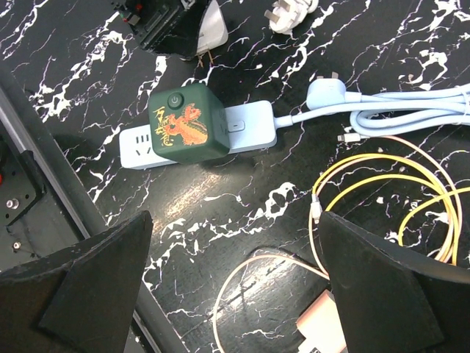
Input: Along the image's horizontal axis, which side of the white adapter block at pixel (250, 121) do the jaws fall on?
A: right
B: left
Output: B: left
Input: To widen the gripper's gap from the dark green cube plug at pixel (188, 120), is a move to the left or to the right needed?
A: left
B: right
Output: B: right
